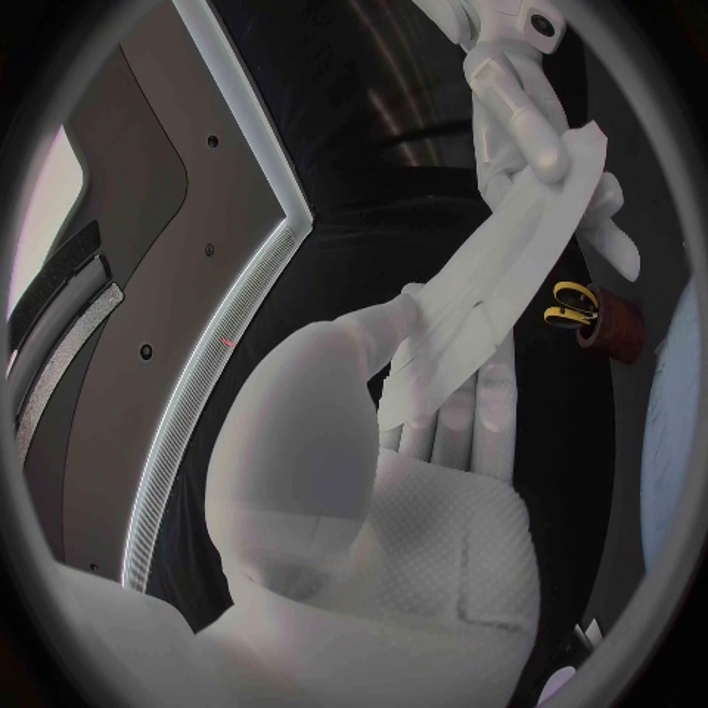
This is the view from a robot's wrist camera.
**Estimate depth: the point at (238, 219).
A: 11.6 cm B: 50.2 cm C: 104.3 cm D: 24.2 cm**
C

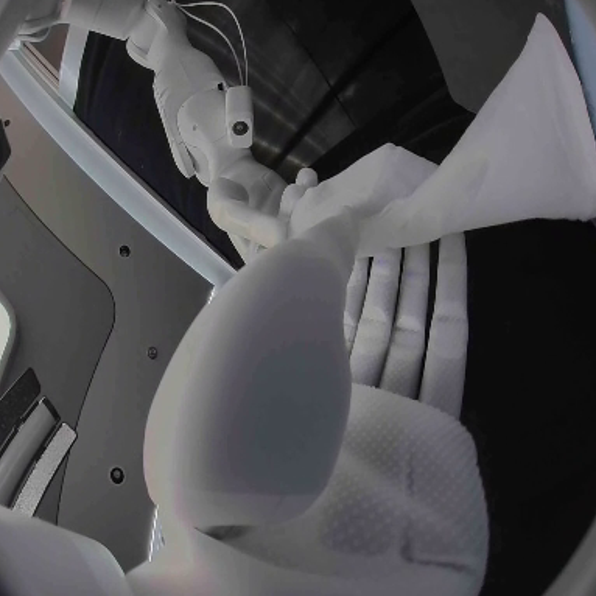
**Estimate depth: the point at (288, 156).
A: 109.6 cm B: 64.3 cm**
A

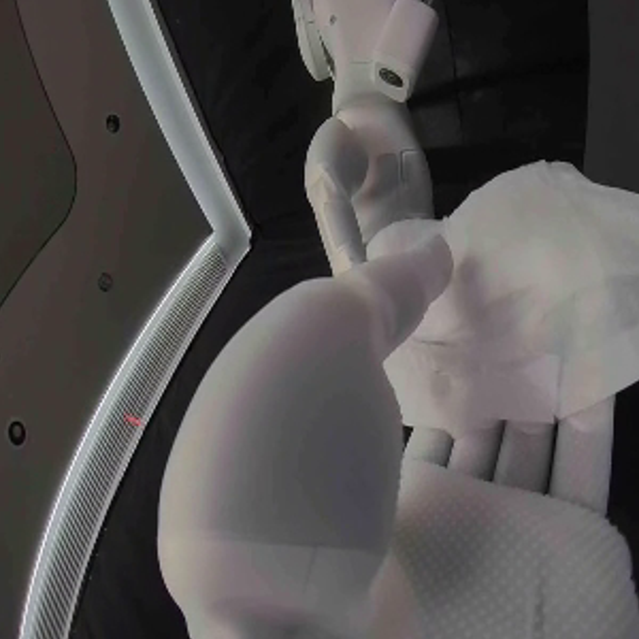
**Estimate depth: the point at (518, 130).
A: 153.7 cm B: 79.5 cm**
B

